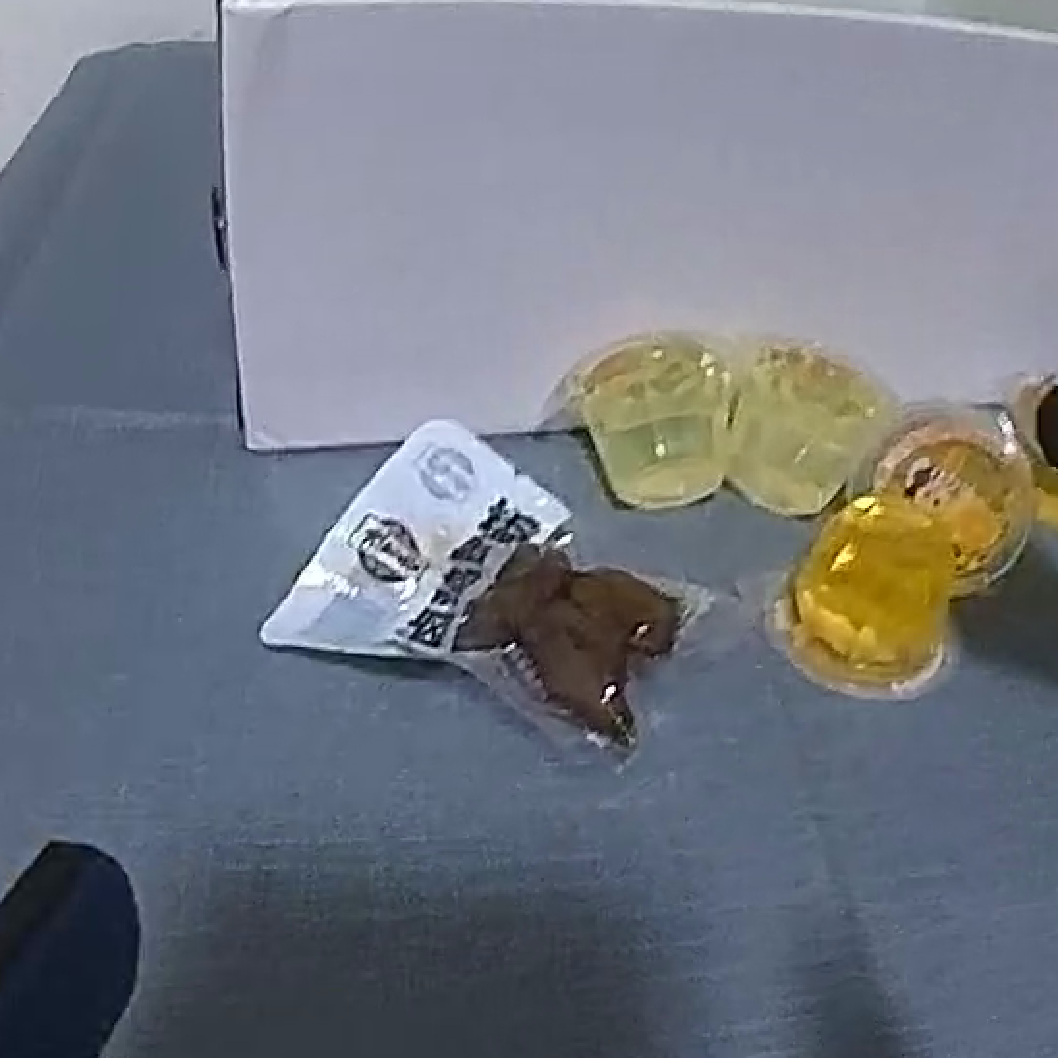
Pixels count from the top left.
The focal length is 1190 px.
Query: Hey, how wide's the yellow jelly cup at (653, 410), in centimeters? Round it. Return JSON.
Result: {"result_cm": 4}
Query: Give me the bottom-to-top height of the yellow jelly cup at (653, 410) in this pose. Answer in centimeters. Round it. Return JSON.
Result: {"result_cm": 3}
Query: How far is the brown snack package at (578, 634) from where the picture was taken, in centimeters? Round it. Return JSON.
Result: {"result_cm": 25}
